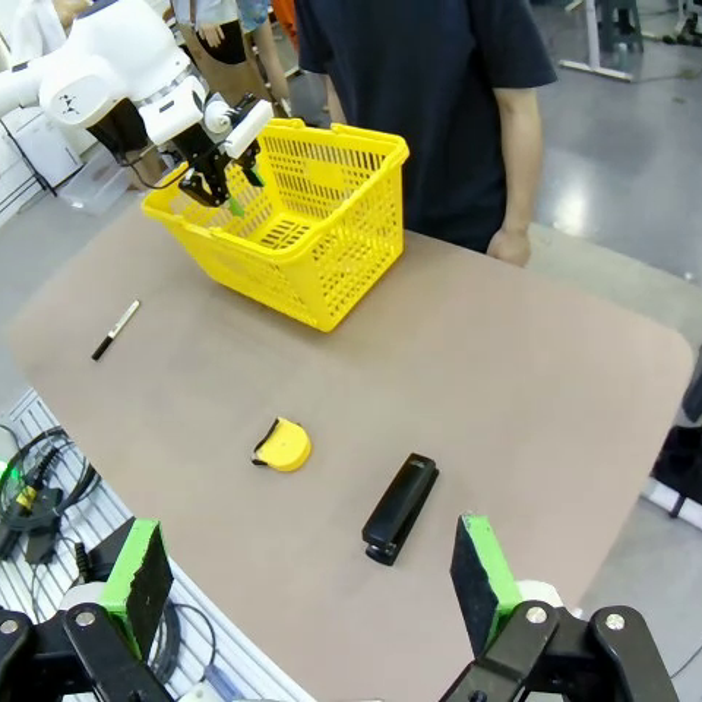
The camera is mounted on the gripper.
> The black stapler length?
[1] 4.7 in
[2] 7.1 in
[3] 2.1 in
[4] 3.1 in
[1] 4.7 in
> Which is closest to the camera between the pen and the basket?
[1] the pen
[2] the basket
[2] the basket
> What distance separates the black stapler from the camera?
[1] 91.5 in
[2] 42.4 in
[3] 19.7 in
[4] 197.5 in
[3] 19.7 in
